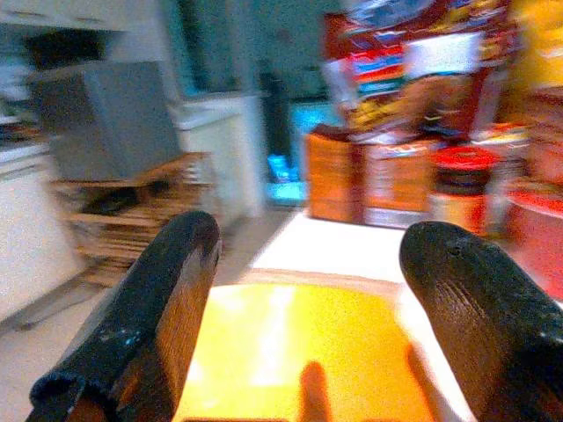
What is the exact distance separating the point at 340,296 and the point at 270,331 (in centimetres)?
5.5

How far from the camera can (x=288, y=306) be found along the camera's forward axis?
248 millimetres

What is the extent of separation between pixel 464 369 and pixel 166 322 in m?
0.061

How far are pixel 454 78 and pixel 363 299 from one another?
0.246 m

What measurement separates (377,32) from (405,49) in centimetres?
4.0

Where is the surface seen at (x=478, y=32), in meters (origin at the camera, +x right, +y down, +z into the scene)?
(0.182, -0.162, 0.328)

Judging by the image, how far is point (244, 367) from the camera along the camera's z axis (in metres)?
0.239

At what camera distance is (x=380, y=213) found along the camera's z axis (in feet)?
1.432

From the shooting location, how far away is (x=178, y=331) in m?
0.069

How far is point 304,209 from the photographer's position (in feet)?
1.728

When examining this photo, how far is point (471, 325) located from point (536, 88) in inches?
14.19

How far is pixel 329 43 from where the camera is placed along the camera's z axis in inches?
15.90

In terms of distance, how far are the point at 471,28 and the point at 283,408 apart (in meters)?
0.357

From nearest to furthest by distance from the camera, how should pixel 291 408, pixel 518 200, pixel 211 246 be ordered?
pixel 211 246 → pixel 291 408 → pixel 518 200

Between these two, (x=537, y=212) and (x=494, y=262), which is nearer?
(x=494, y=262)

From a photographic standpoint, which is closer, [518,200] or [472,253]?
[472,253]

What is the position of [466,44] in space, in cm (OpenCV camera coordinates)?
(17.3, -15.3, 33.0)

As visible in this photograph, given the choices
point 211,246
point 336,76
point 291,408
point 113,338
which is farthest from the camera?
point 336,76

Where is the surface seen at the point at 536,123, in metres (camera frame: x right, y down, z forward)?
(0.232, -0.078, 0.323)

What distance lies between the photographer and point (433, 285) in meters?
0.085

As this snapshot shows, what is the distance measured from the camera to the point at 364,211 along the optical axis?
1.461 feet

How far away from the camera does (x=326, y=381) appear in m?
0.214

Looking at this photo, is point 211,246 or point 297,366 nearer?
point 211,246
